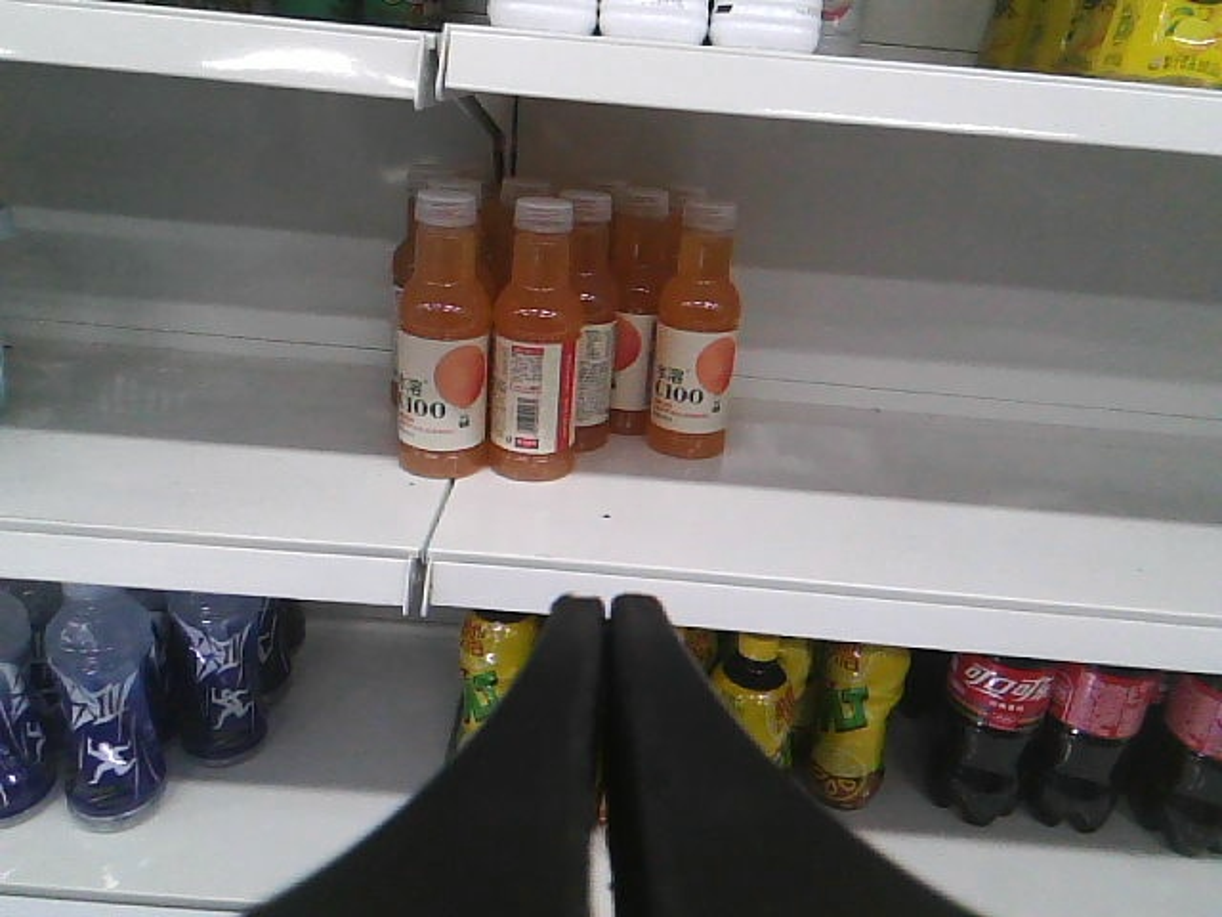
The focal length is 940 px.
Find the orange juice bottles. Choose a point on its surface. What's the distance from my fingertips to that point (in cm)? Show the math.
Where the fingertips would meet: pixel (607, 666), depth ≈ 12.0 cm
Orange juice bottles: pixel (554, 335), depth ≈ 64.7 cm
Forward = object depth − fingertip depth = 64.7 − 12.0 = 52.7 cm
Right of the fingertips ≈ -3.6 cm
Down from the fingertips ≈ -9.5 cm
Total distance = √(forward² + right² + down²) = √(52.7² + (-3.6)² + (-9.5)²) = 53.7 cm
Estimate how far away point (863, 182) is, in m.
0.827
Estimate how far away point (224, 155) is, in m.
0.829
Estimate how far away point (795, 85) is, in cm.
46.5
